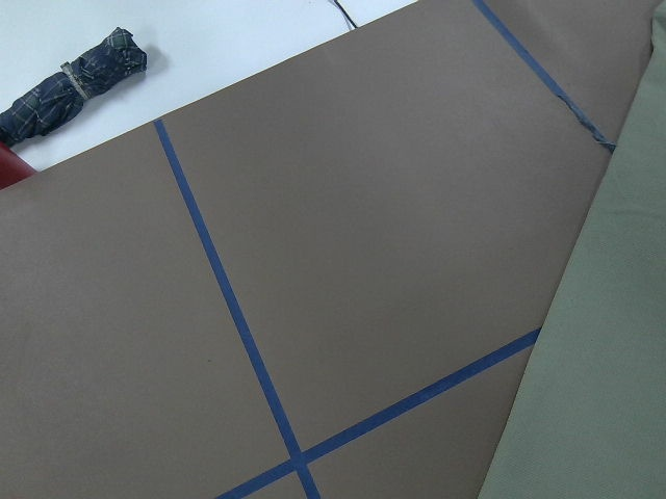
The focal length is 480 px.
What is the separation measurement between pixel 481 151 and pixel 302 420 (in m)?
0.315

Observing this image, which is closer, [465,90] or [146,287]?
[146,287]

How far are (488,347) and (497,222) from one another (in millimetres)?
121

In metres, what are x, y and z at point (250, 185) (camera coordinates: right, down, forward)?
(-0.087, -0.070, 0.506)

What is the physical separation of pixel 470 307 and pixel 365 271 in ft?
0.330

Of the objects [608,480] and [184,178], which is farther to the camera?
[184,178]

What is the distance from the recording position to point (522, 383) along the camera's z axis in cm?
40.7

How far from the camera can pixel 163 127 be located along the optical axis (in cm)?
54.5

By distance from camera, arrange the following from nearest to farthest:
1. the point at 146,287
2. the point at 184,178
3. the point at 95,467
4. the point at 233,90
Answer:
the point at 95,467, the point at 146,287, the point at 184,178, the point at 233,90

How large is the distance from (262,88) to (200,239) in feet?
0.633

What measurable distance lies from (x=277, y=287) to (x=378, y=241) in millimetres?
107

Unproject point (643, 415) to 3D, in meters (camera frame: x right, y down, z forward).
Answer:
(0.250, 0.132, 0.389)

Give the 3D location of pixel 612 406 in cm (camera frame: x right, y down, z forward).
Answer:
(22.7, 12.6, 39.3)

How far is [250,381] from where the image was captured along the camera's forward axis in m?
0.430

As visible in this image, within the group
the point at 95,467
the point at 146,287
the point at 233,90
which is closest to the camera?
the point at 95,467

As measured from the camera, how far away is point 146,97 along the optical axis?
0.686 m

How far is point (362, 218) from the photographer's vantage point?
0.480 meters

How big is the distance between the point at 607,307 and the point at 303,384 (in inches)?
10.82

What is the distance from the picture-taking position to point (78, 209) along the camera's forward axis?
51.5 centimetres

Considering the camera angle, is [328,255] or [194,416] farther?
[328,255]

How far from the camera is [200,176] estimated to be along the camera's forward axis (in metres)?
0.516

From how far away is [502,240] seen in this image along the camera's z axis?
0.457m

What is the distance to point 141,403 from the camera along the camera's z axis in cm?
43.1
